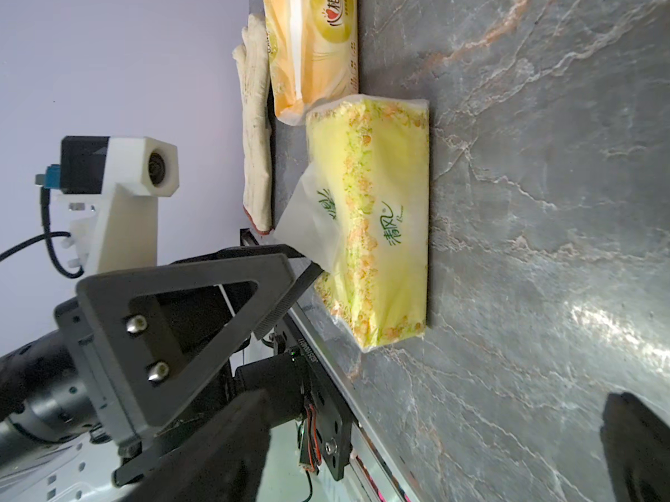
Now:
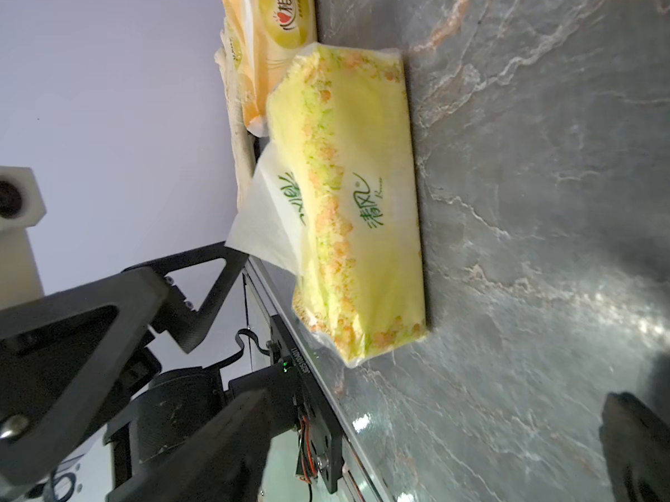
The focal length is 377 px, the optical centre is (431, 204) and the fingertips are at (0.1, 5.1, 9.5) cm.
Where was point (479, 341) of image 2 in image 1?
[519, 306]
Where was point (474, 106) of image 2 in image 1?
[527, 95]
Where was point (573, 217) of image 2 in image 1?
[620, 186]
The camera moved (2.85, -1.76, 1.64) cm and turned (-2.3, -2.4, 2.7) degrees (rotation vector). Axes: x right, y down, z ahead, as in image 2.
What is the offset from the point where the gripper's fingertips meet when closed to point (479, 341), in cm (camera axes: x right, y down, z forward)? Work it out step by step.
In image 1: (519, 306)
Lens distortion: small
Corrected for the turn = (519, 306) rotated by (2.3, 2.4, -2.7) degrees = (539, 286)
Disparity in x = 539 − 479 = 60 px
Pixels from centre = 539 − 431 = 108 px
Depth = (focal length × move right − pixels from centre × move ahead) / disparity = (377 × 2.85 − 108 × 1.64) / 60 = (1074.45 − 177.12) / 60 = 897.33 / 60 = 15.0 cm
Right of the camera ≈ 1.9 cm
Down from the camera ≈ 5.1 cm
From the fingertips = (right, down, depth) − fingertips = (1.9, 5.1, 15.0) − (0.1, 5.1, 9.5) = (1.8, 0.0, 5.5) cm
Between the fingers? no
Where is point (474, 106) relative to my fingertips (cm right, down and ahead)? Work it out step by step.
In image 1: (527, 95)
Lens distortion: small
Corrected for the turn = (527, 95) rotated by (2.3, 2.4, -2.7) degrees = (540, 72)
Disparity in x = 540 − 474 = 66 px
Pixels from centre = 540 − 431 = 109 px
Depth = (focal length × move right − pixels from centre × move ahead) / disparity = (377 × 2.85 − 109 × 1.64) / 66 = (1074.45 − 178.76) / 66 = 895.69 / 66 = 13.6 cm
Right of the camera ≈ 1.6 cm
Down from the camera ≈ -3.3 cm
From the fingertips = (right, down, depth) − fingertips = (1.6, -3.3, 13.6) − (0.1, 5.1, 9.5) = (1.5, -8.4, 4.1) cm
Between the fingers? no
